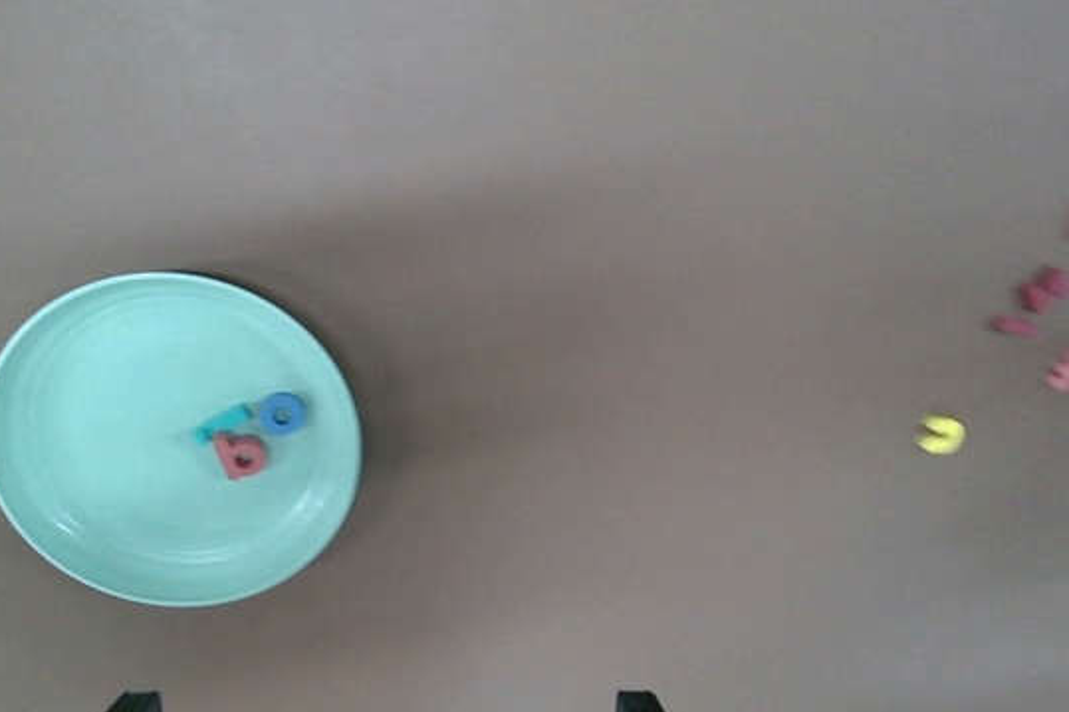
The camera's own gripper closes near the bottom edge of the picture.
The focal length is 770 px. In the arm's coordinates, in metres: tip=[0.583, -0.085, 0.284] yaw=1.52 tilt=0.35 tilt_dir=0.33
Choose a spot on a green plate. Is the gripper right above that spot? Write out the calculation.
Green plate: pixel (78, 433)
Going straight down, the gripper lands at: (350, 324)
Offset right in the image ≈ -0.154 m
Offset up in the image ≈ -0.050 m
Image right, in the arm's axes = (cos(yaw), sin(yaw)) = (cos(1.52), sin(1.52)) = (0.051, 0.999)
Image up, in the arm's axes = (-sin(yaw), cos(yaw)) = (-0.999, 0.051)
Move = offset right × image right + offset up × image up = -0.154 × (0.051, 0.999) + (-0.050) × (-0.999, 0.051) = (0.042, -0.156) m
New position = tip + move = (0.583, -0.085) + (0.042, -0.156) = (0.625, -0.241) m
Distance to move = √(0.042² + (-0.156)²) = 0.162 m
Lined up (within 0.02 m)? 0.162 ≥ 0.02, so no
